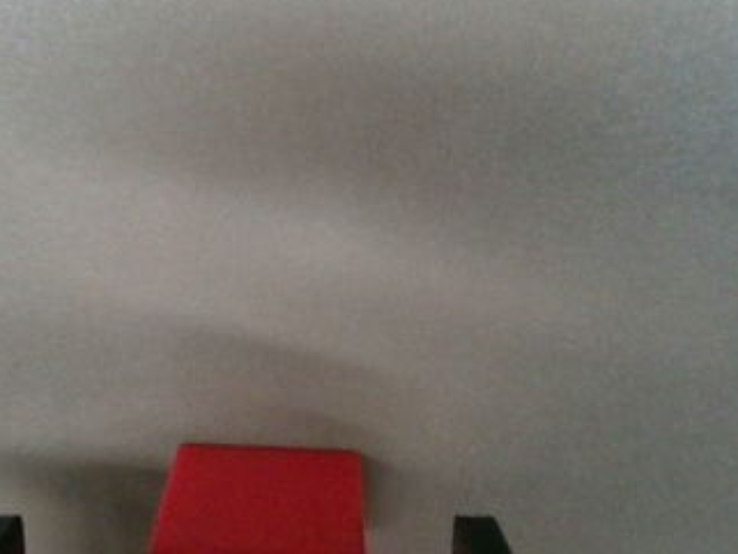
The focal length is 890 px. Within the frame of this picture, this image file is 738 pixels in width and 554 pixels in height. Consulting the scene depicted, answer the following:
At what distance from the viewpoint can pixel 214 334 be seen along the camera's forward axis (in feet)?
0.50

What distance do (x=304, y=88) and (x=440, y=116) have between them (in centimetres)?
2.2

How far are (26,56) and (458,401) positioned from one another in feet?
0.30

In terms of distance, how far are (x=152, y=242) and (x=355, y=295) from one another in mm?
35

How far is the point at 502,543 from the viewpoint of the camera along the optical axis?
5.74 inches

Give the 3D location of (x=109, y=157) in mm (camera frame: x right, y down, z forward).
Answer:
(-43, -20, 142)

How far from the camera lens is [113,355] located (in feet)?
0.50

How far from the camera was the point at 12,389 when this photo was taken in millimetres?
154

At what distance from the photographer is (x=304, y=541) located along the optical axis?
0.14m

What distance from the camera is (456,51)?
0.458 feet

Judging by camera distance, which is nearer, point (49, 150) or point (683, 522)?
point (49, 150)

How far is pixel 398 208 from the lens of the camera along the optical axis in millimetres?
147

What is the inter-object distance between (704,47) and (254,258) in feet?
0.26

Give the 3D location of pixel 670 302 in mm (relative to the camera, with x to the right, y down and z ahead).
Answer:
(50, 4, 153)

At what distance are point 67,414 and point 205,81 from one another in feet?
0.21

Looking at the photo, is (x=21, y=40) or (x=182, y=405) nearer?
(x=21, y=40)

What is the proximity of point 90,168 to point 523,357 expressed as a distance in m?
0.08

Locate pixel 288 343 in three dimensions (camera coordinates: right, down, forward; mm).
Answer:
(-14, 11, 153)

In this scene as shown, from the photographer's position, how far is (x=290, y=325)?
0.499ft

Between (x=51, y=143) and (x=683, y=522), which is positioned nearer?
(x=51, y=143)

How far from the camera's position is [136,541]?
0.542 feet
